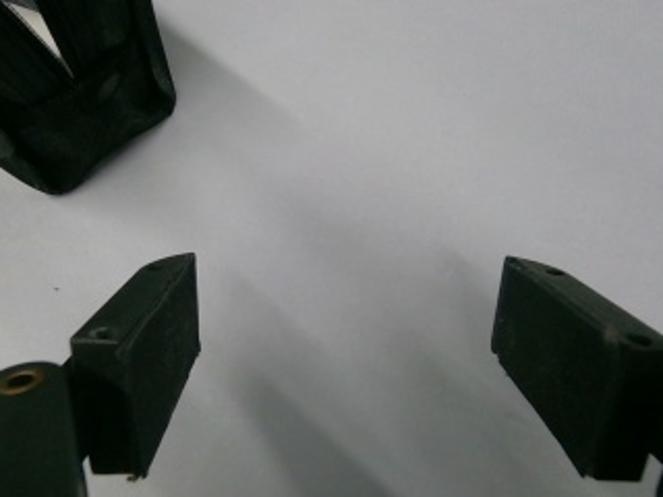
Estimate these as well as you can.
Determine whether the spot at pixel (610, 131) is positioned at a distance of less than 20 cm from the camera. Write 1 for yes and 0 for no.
1
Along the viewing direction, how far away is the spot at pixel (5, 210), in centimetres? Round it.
That's 14 cm.
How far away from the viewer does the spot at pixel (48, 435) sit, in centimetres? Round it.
I'd estimate 5 cm.
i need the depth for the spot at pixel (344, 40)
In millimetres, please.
Looks like 171 mm.
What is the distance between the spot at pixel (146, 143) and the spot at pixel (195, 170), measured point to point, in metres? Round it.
That's roughly 0.02 m.
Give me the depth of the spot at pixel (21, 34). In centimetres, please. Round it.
I'd say 10 cm.
